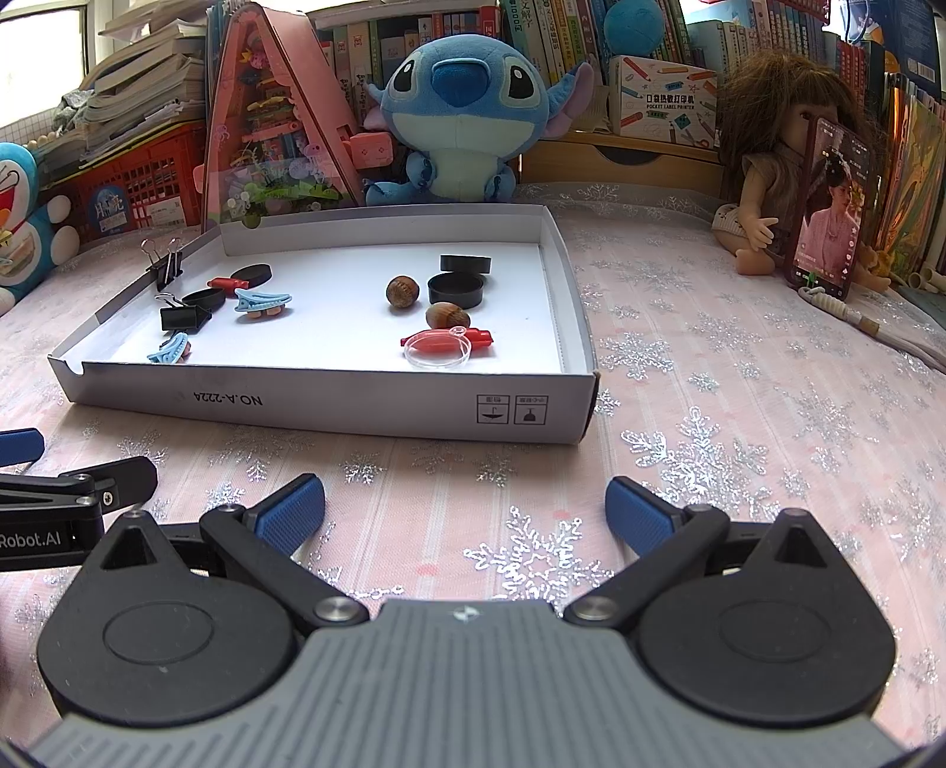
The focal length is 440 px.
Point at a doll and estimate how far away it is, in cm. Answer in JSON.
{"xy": [776, 91], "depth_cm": 26.6}
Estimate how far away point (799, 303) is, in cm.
28.3
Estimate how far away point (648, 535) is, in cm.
10.4
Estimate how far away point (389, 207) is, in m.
0.343
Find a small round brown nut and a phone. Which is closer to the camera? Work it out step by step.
Small round brown nut: pixel (441, 315), depth: about 22.8 cm
Phone: pixel (819, 190), depth: about 27.2 cm
Compare the depths: 22.8 < 27.2
Closer to the camera: small round brown nut
